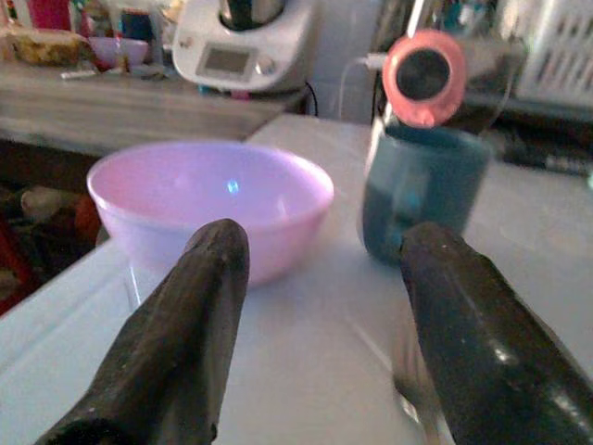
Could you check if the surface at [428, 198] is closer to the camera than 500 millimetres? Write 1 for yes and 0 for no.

1

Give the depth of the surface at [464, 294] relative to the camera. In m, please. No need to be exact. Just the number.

0.07

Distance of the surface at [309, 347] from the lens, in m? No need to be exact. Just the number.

0.19

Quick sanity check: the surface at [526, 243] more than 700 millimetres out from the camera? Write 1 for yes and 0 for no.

0

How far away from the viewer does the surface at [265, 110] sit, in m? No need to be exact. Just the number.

0.71

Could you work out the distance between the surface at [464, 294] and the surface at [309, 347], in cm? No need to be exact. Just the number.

13

